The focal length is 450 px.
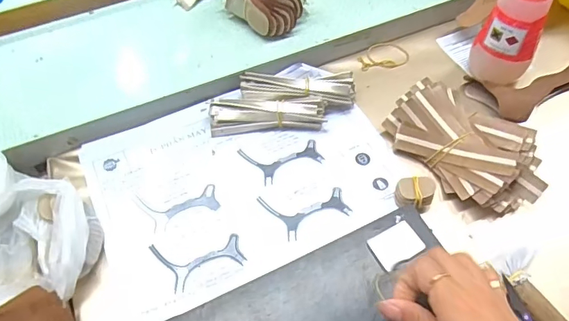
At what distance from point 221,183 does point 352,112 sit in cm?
16.9

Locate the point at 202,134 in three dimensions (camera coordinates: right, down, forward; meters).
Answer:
(-0.091, -0.029, 0.502)

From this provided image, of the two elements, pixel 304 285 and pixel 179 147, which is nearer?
pixel 304 285

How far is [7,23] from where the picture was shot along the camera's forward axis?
58.5 cm

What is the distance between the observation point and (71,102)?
0.512 meters

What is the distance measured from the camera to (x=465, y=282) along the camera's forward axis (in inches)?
12.04

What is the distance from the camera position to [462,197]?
0.430m

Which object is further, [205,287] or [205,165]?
[205,165]

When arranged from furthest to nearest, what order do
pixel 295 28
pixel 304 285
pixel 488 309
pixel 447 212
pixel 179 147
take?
pixel 295 28 → pixel 179 147 → pixel 447 212 → pixel 304 285 → pixel 488 309

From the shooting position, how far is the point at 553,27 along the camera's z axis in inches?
23.45

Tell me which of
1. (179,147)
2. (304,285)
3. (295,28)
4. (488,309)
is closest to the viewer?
(488,309)

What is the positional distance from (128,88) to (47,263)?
22.1 centimetres

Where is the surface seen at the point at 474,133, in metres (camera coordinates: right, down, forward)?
(0.191, -0.028, 0.454)

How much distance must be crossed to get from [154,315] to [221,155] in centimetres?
17.5

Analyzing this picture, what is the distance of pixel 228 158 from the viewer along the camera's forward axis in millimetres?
483

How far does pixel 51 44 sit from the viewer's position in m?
0.565

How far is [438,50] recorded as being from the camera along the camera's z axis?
56.5 cm

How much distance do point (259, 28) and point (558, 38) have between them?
39.2cm

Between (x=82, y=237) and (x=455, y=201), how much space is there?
1.151ft

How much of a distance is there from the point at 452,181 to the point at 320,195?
0.129 metres

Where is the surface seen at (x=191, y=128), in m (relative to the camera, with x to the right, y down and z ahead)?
(-0.104, -0.035, 0.505)

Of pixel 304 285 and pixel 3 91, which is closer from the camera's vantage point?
pixel 304 285

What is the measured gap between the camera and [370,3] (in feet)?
1.899
